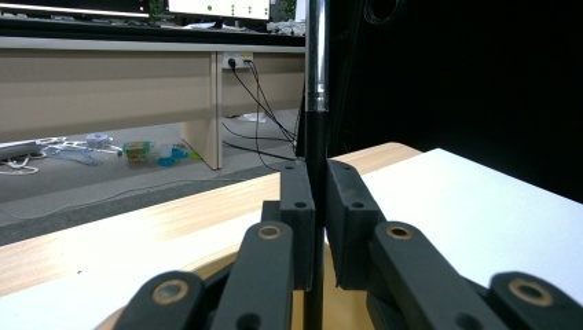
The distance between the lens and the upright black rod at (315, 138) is 10.9 centimetres.
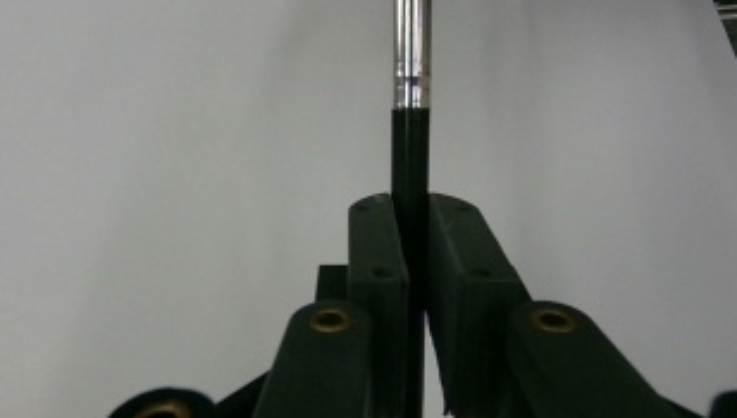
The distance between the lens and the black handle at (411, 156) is 10.1 centimetres.
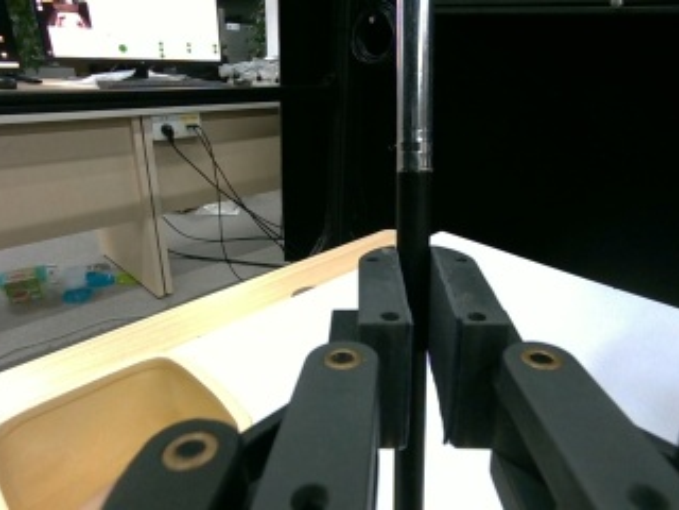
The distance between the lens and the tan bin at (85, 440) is 21.8 centimetres.
